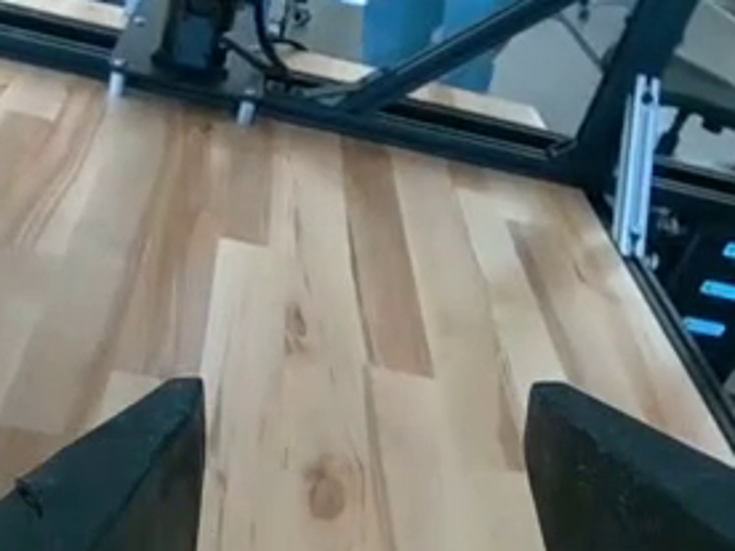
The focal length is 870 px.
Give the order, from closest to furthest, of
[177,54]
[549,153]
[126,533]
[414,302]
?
[126,533] → [414,302] → [177,54] → [549,153]

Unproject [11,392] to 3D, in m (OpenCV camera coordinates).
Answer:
(-0.169, 0.056, 0.397)

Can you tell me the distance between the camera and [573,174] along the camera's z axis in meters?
0.785

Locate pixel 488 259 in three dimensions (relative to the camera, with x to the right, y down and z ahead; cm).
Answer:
(8.7, -1.2, 63.7)

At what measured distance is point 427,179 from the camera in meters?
0.720

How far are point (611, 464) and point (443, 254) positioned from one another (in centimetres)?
54.1

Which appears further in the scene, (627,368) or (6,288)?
(627,368)

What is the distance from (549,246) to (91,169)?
0.349 metres

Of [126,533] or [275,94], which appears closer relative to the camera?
[126,533]

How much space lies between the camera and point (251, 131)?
700mm

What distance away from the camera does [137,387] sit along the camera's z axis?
42.5 cm

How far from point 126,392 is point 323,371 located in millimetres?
111

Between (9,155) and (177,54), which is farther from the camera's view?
(177,54)

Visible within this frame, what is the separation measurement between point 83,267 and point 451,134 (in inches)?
15.03

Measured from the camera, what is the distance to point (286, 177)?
2.147ft

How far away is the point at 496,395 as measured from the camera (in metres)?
0.506

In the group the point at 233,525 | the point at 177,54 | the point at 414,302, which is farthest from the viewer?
the point at 177,54

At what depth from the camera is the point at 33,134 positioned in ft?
1.966

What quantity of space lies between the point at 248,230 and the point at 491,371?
183 millimetres

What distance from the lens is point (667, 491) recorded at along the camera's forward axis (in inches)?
3.06

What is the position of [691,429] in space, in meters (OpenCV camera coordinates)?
(0.194, 0.093, 0.534)

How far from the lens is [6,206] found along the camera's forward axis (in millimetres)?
516

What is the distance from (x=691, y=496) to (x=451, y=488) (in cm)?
36.7
